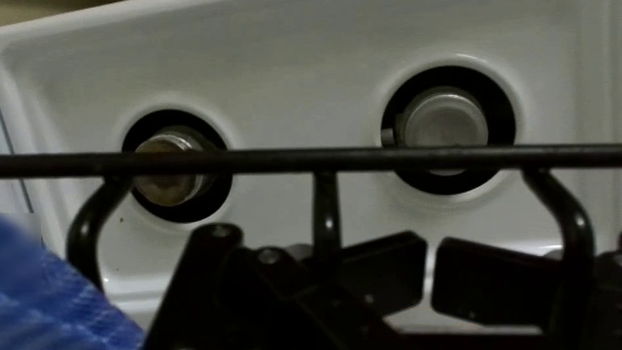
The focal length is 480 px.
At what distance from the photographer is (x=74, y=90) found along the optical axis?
1.332 feet

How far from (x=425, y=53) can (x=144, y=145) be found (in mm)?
235

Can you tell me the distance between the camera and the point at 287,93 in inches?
14.89

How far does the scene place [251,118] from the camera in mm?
390

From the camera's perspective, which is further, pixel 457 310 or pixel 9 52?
pixel 9 52

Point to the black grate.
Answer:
[315, 161]

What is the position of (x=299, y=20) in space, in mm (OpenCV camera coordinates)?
(-8, -114, 354)

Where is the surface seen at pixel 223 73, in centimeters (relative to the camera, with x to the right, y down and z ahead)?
(-6.9, -8.0, 38.1)

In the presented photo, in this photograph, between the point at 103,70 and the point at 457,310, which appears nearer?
the point at 457,310

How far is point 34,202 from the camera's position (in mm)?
435

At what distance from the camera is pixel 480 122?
13.79 inches

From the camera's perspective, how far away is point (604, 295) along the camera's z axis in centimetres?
9.5

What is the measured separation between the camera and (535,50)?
0.34 metres

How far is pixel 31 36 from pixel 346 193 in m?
0.28

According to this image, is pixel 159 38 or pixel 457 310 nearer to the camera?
pixel 457 310

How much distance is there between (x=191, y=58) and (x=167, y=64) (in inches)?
0.83

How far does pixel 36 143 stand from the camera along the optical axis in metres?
0.42

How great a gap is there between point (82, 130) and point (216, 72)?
0.13 meters
